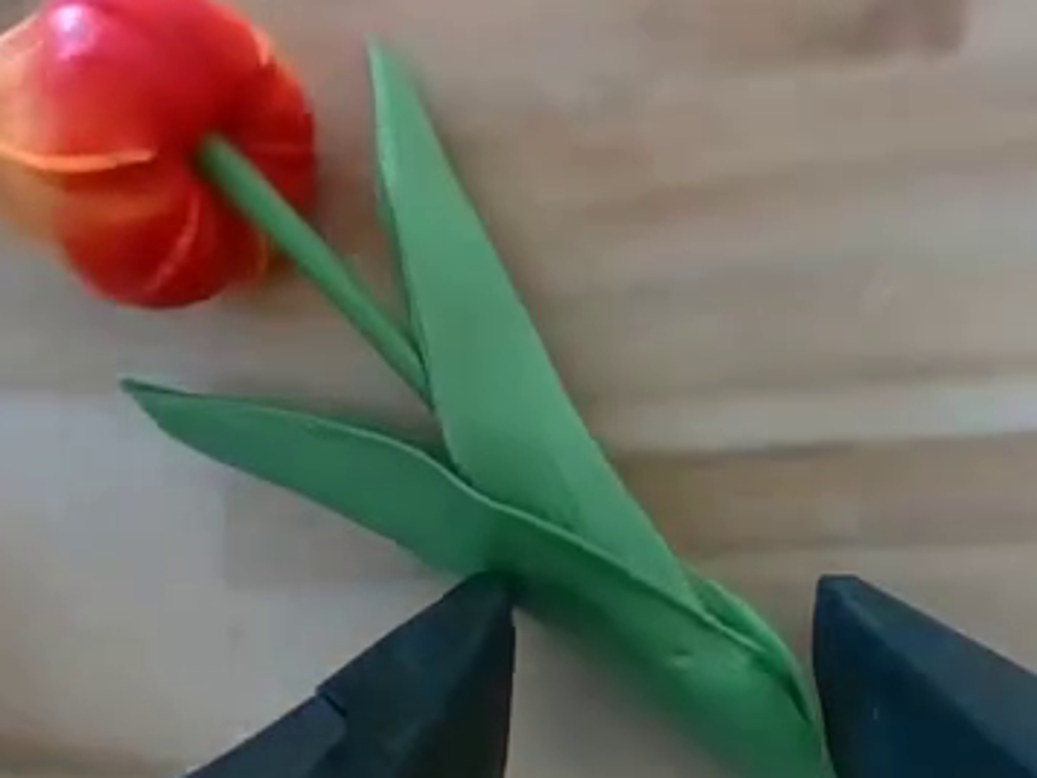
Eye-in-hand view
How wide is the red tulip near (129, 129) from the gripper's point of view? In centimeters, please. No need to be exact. 3
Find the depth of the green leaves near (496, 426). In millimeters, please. 108
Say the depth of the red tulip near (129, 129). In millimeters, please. 96
